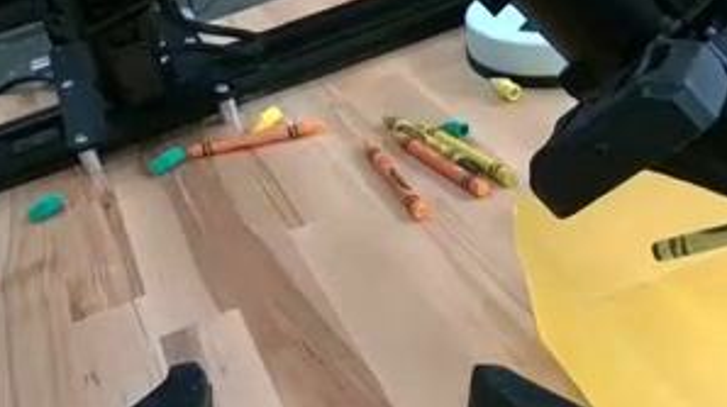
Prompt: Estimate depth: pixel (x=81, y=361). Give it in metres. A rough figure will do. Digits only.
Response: 0.39

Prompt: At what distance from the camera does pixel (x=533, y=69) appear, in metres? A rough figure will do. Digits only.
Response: 0.54

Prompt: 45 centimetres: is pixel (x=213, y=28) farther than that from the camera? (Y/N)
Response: Y

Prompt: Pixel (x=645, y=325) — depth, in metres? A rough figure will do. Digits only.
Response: 0.36

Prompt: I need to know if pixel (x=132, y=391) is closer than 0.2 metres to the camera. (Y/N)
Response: N

